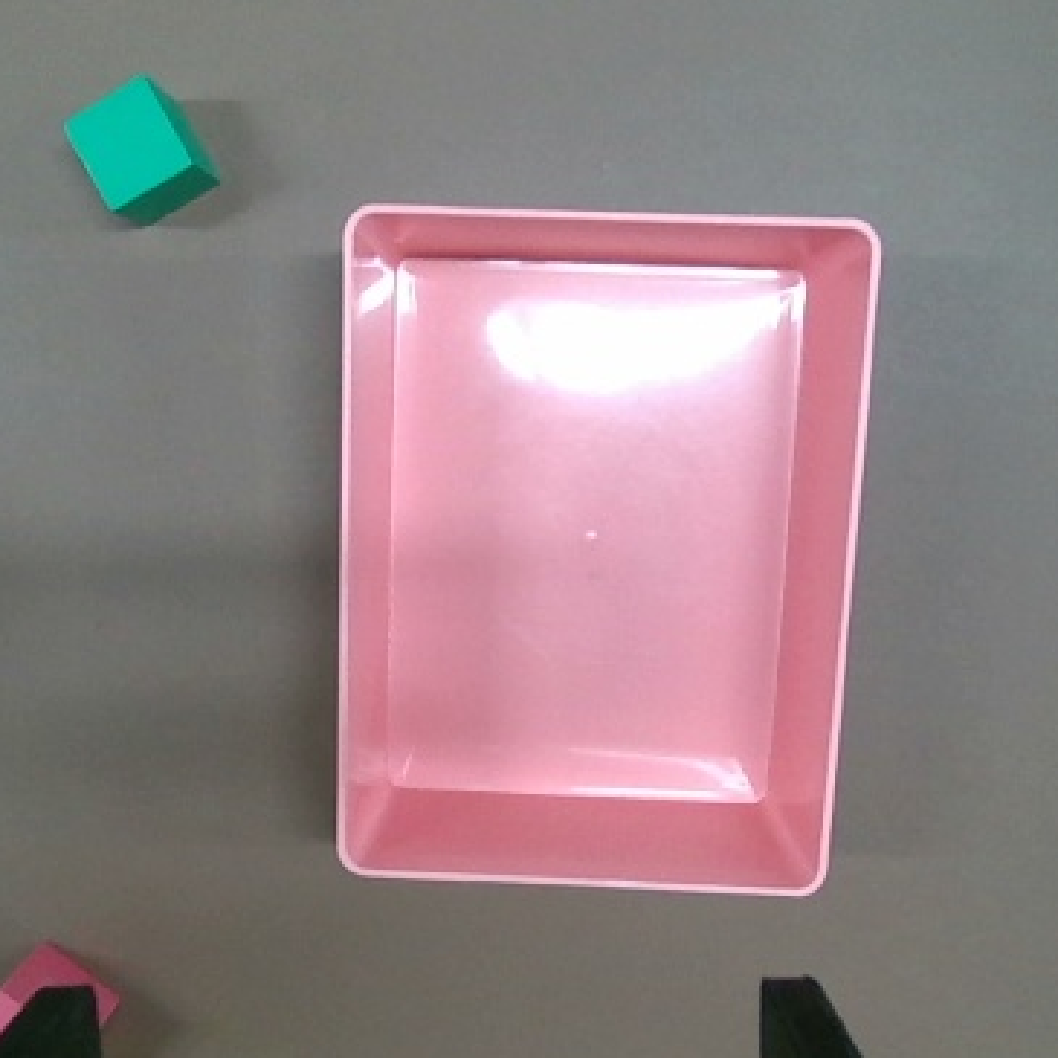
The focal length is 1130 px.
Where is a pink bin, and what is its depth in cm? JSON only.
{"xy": [586, 871], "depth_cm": 56.8}
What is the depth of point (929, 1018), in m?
0.663
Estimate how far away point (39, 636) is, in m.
0.644
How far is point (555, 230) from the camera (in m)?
0.528
